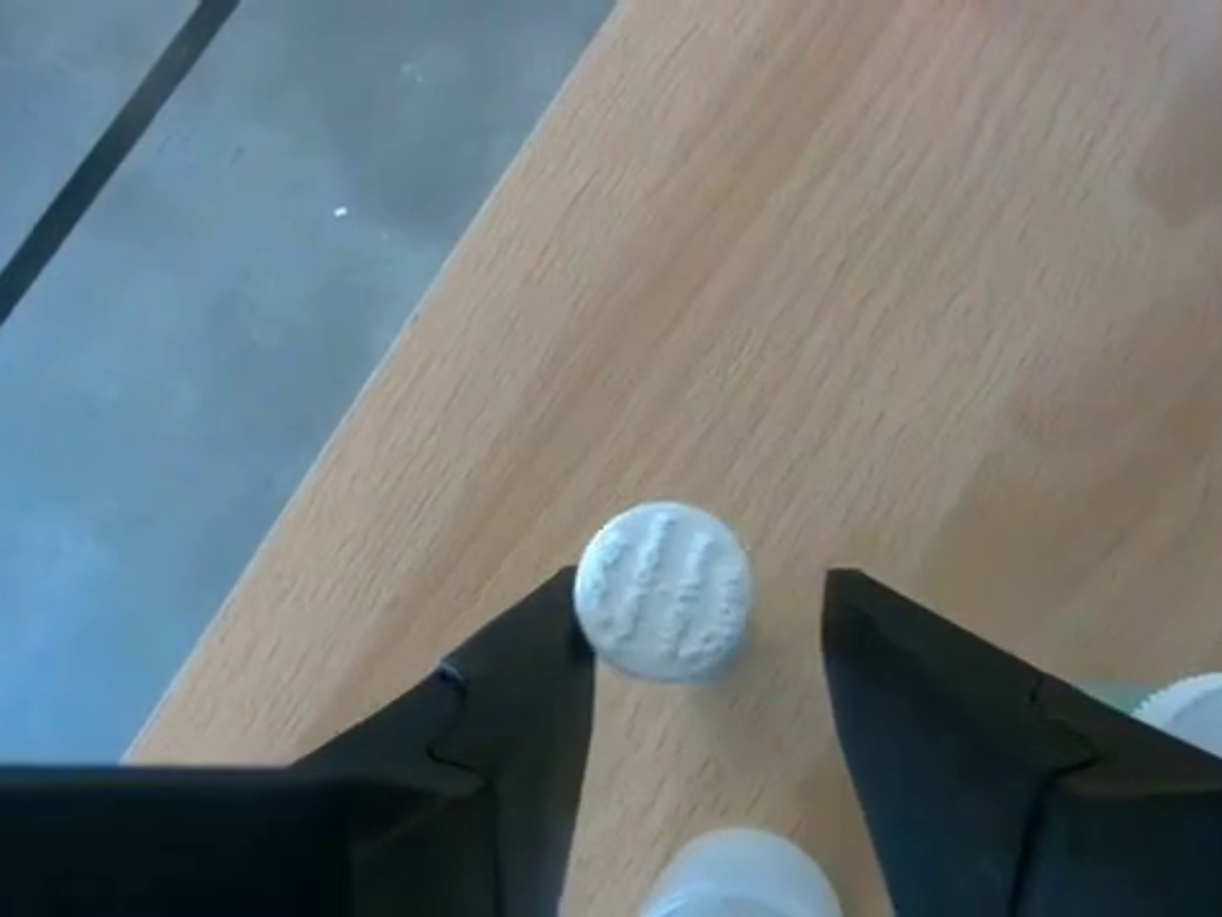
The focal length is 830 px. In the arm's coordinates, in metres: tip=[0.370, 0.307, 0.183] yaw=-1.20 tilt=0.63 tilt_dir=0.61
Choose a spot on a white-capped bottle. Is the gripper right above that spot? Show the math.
White-capped bottle: pixel (665, 592)
Spot straight below the gripper: (726, 610)
Error right in the image ≈ -0.004 m
Error up in the image ≈ -0.001 m
Image right, in the arm's axes = (cos(yaw), sin(yaw)) = (cos(-1.20), sin(-1.20)) = (0.362, -0.932)
Image up, in the arm's axes = (-sin(yaw), cos(yaw)) = (0.932, 0.362)
Move = error right × image right + error up × image up = -0.004 × (0.362, -0.932) + (-0.001) × (0.932, 0.362) = (-0.002, 0.003) m
Target = tip + move = (0.370, 0.307) + (-0.002, 0.003) = (0.368, 0.310) m
Length of the move = √((-0.002)² + 0.003²) = 0.004 m
Lined up (within 0.02 m)? 0.004 < 0.02, so yes
